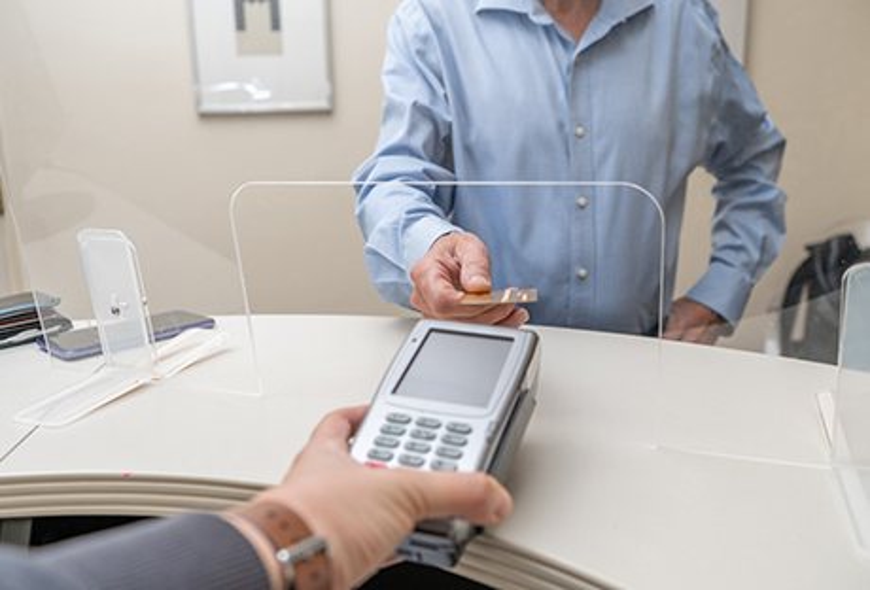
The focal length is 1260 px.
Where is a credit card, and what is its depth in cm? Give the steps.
Pixel: (502, 295)
Edge pixels: (460, 301), (536, 294)
Size in the image = sqrt((536 - 460)^2 + (301 - 294)^2) = 76 px
Real size ≈ 7.0 cm
Distance from the camera = focal length * real size / size in the image = 1260 * 7.0 / 76 = 116.1 cm
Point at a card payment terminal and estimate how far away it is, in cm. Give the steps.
Pixel: (451, 415)
Edge pixels: (403, 555), (483, 326)
Size in the image = sqrt((483 - 403)^2 + (555 - 326)^2) = 243 px
Real size ≈ 18.7 cm
Distance from the camera = focal length * real size / size in the image = 1260 * 18.7 / 243 = 97.0 cm
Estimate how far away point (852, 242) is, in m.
1.358
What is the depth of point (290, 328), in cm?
132.7
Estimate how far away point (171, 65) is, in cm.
158.2
